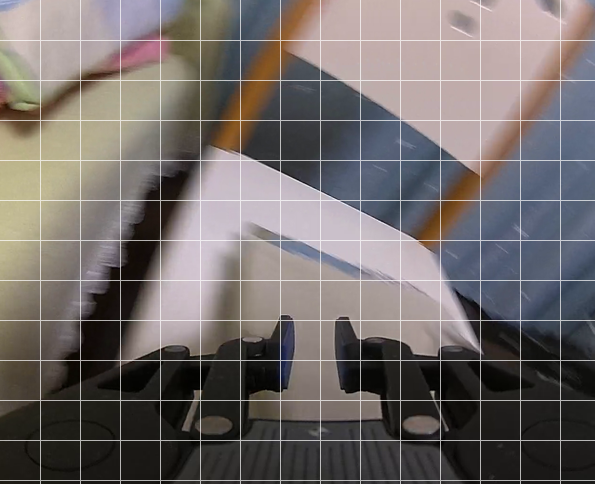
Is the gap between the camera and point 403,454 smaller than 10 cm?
Yep.

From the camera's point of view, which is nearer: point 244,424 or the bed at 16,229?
Comparing point 244,424 and the bed at 16,229, the smaller distance from the camera belongs to point 244,424.

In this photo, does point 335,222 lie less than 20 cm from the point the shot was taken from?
Nope.

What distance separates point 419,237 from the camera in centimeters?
Measured from the camera, point 419,237 is 56.5 cm away.

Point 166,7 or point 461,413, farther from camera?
Comparing how far point 166,7 and point 461,413 are from the camera, the farther is point 166,7.

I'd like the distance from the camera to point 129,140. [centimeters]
The distance between the lens and point 129,140 is 39.7 cm.

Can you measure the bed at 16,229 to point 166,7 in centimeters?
The direct distance between the bed at 16,229 and point 166,7 works out to 44.8 cm.

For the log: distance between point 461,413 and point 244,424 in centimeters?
The vector from point 461,413 to point 244,424 has a length of 4.9 cm.

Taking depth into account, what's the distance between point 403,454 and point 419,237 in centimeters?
The real-world distance between point 403,454 and point 419,237 is approximately 54.8 cm.

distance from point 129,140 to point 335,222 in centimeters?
The distance from point 129,140 to point 335,222 is 28.0 cm.

